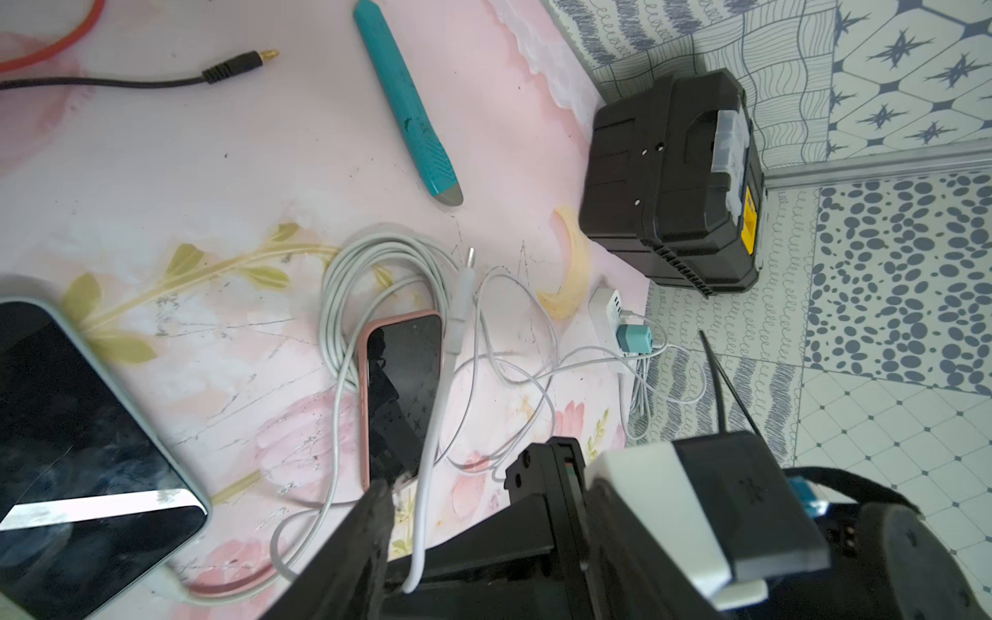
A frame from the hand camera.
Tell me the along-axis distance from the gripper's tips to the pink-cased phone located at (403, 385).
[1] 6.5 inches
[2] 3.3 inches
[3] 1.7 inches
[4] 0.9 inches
[1] 6.5 inches
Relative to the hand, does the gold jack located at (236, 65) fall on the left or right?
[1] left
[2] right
[1] left
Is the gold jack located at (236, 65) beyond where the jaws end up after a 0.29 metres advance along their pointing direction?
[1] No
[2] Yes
[1] No
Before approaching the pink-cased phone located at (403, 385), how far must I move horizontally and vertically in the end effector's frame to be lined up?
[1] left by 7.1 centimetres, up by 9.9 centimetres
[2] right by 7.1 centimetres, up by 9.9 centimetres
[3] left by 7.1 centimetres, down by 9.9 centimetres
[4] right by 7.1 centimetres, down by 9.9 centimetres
[3] left by 7.1 centimetres, down by 9.9 centimetres
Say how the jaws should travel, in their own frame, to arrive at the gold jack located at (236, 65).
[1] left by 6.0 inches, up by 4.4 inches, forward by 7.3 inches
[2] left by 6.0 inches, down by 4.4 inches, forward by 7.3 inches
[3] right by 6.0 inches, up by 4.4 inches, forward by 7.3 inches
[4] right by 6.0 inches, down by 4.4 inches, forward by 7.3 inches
[1] left by 6.0 inches, up by 4.4 inches, forward by 7.3 inches
